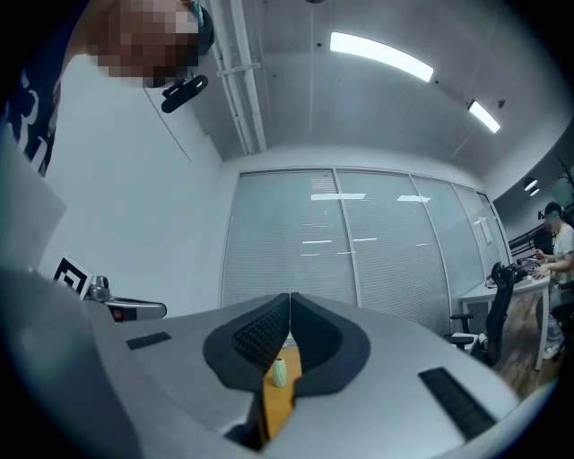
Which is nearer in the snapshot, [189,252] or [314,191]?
[189,252]

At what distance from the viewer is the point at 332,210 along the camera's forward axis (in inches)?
48.57

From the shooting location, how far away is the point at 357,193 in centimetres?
130.3

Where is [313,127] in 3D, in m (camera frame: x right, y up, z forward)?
(0.377, 1.563, 1.820)

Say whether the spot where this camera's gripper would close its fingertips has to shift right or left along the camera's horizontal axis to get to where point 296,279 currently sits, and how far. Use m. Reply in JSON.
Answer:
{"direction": "right", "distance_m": 0.062}

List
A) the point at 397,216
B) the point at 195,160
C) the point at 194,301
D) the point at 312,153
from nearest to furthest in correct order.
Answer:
the point at 194,301
the point at 195,160
the point at 397,216
the point at 312,153

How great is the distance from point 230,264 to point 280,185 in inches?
35.98

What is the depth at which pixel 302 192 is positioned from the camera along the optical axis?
1326 mm

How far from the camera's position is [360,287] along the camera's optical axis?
0.945 meters

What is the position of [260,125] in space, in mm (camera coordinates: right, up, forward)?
(-319, 1134, 1284)

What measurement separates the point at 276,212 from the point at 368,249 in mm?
878

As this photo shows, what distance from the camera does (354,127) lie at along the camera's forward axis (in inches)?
72.36

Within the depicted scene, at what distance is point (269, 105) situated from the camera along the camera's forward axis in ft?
4.941

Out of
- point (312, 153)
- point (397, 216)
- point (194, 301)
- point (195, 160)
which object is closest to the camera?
point (194, 301)

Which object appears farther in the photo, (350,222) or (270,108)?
(270,108)

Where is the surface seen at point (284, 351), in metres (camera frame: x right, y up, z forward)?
(-0.028, -0.772, 0.668)

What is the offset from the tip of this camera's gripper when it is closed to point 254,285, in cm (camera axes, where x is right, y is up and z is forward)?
(-26.8, -40.0, 89.2)

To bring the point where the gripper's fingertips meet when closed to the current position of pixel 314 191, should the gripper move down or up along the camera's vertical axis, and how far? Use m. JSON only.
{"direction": "up", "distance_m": 0.420}

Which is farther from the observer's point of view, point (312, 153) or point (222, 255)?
point (312, 153)

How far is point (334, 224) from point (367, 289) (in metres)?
0.608

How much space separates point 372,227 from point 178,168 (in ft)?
5.748

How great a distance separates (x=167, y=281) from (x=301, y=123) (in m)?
2.600

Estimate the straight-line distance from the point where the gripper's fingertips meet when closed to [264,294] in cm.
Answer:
99.3

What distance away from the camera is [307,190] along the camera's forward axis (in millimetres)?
1335

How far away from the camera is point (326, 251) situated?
1083 millimetres

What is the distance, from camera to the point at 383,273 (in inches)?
38.27

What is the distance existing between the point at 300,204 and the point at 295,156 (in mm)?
706
